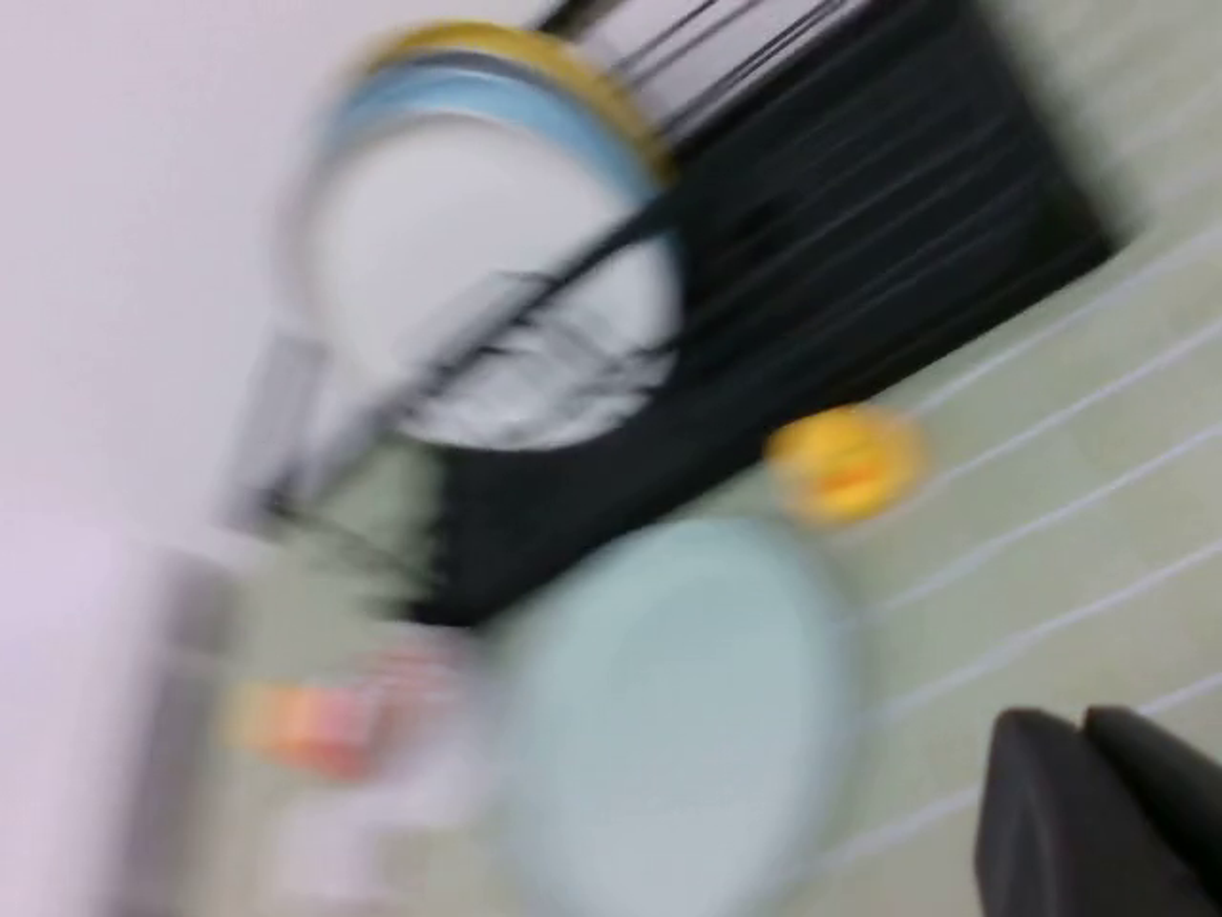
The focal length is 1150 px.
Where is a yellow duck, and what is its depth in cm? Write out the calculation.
Pixel: (846, 463)
Edges: (829, 409), (865, 516)
Span in the image = √((865 − 829)² + (516 − 409)²) = 113 px
Actual span ≈ 4.4 cm
Depth = focal length × actual span / span in the image = 1150 × 4.4 / 113 = 44.8 cm
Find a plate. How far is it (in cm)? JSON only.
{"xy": [680, 711], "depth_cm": 47.8}
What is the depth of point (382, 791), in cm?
56.6
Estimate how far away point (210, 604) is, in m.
1.03
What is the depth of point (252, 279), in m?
0.80
